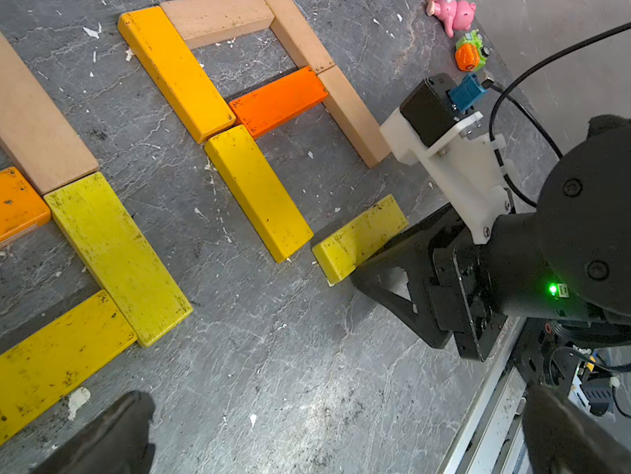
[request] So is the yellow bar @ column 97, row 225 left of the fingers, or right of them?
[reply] Left.
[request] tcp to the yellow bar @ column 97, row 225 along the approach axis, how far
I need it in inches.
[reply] 4.4 in.
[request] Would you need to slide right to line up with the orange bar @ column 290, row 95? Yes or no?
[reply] No.
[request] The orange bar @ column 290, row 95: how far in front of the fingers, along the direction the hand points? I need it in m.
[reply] 0.247 m.
